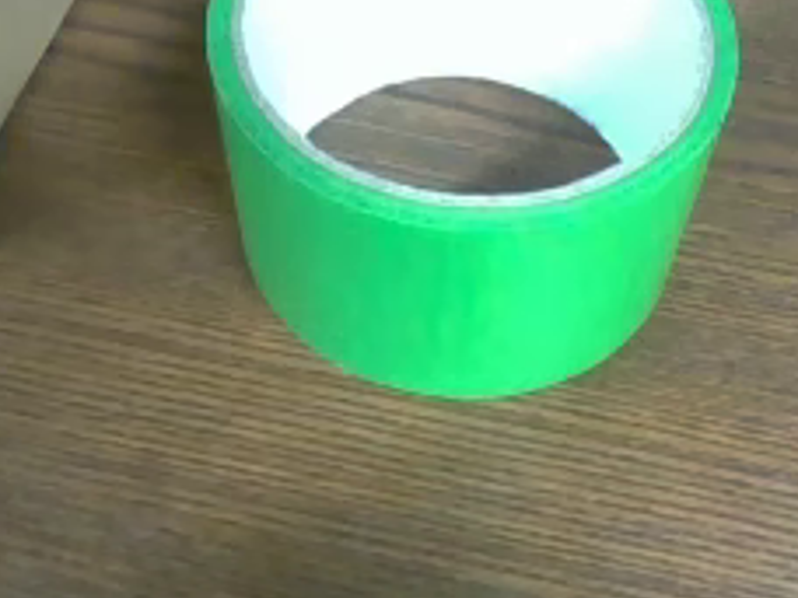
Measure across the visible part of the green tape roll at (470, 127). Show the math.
Actual span ≈ 8.4 cm
Edge pixels: (207, 29), (686, 206)
Span in pixels = √((686 − 207)² + (206 − 29)²) = 511 px
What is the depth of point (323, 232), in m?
0.181
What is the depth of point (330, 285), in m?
0.194
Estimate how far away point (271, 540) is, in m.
0.199
